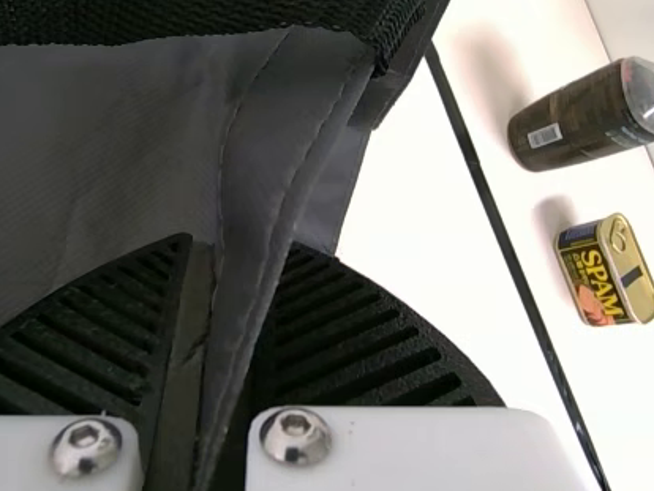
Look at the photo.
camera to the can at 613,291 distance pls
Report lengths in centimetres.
55.4
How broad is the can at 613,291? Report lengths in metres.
0.072
